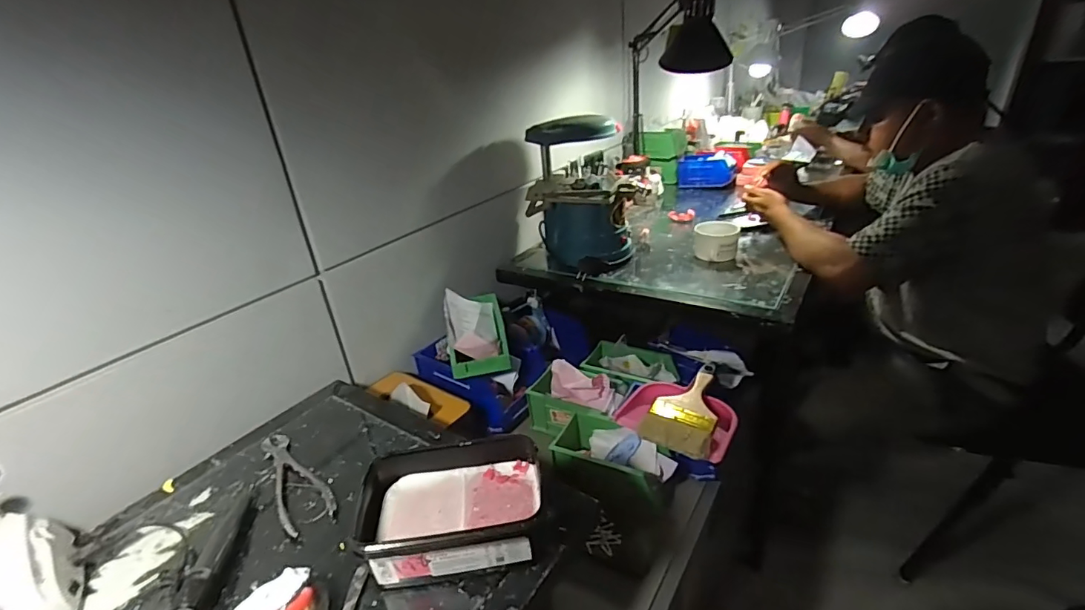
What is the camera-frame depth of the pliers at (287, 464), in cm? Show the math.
Edge pixels: (269, 435), (316, 521)
Actual size across the line of sight ≈ 12.4 cm
Size in pixels = √((316 - 269)² + (521 - 435)²) = 98 px
Focal length ≈ 490 px
Distance from the camera = focal length · actual size / size in pixels = 490 · 12.4 / 98 = 62.0 cm
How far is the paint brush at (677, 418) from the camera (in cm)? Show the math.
Edge pixels: (705, 365), (705, 458)
Actual size across the line of sight ≈ 14.9 cm
Size in pixels = 458 - 365 = 93 px
Distance from the camera = focal length · actual size / size in pixels = 490 · 14.9 / 93 = 78.5 cm
